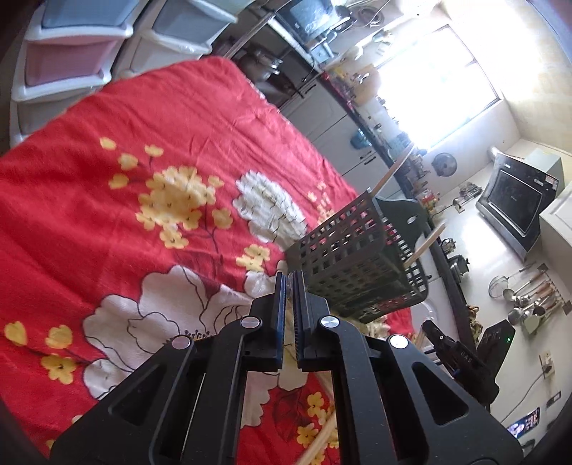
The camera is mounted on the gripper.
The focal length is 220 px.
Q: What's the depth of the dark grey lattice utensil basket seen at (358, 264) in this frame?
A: Looks like 18.8 centimeters.
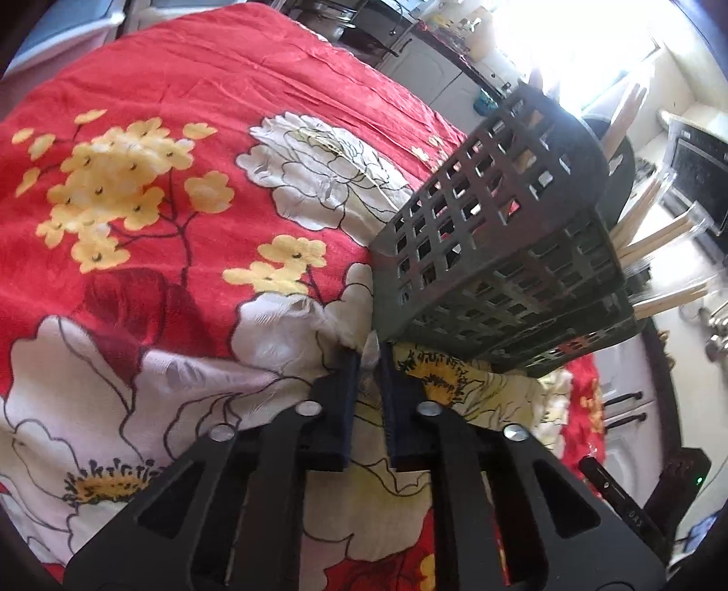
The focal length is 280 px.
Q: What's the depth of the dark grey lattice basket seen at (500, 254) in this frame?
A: Looks like 8.1 centimeters.
